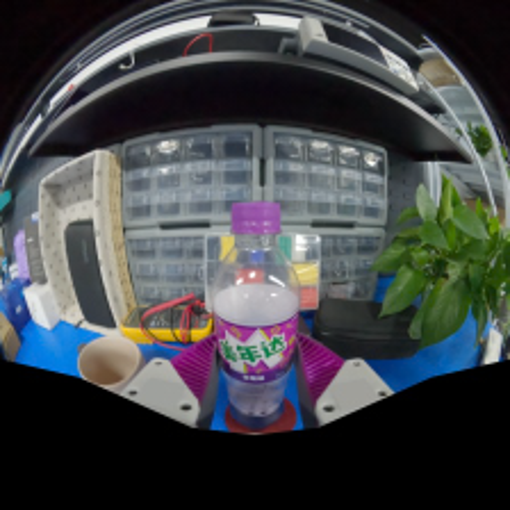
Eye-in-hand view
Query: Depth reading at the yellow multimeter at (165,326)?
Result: 29.8 cm
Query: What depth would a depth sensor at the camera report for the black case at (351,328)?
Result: 25.2 cm
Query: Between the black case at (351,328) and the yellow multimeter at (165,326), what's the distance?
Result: 29.8 cm
